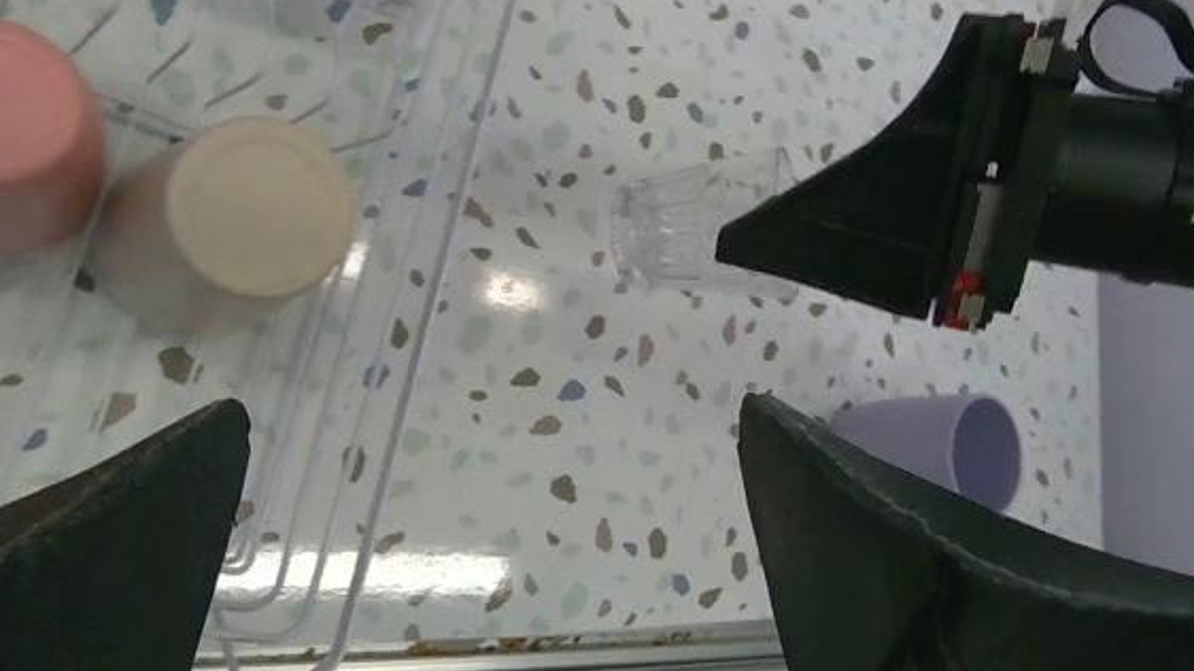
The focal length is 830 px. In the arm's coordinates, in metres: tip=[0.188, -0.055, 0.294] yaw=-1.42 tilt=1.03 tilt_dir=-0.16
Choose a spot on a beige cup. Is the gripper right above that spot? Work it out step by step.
Beige cup: at (243, 217)
Spot straight below the gripper: (241, 376)
Offset right in the picture: about -0.024 m
Offset up in the picture: about 0.052 m
Picture right, in the arm's axes = (cos(yaw), sin(yaw)) = (cos(-1.42), sin(-1.42)) = (0.150, -0.989)
Picture up, in the arm's axes = (-sin(yaw), cos(yaw)) = (0.989, 0.150)
Move = offset right * picture right + offset up * picture up = -0.024 * (0.150, -0.989) + 0.052 * (0.989, 0.150) = (0.048, 0.032) m
New position = tip + move = (0.188, -0.055) + (0.048, 0.032) = (0.236, -0.023) m
Distance to move = sqrt(0.048^2 + 0.032^2) = 0.058 m
Lined up (within 0.02 m)? 0.058 >= 0.02, so no
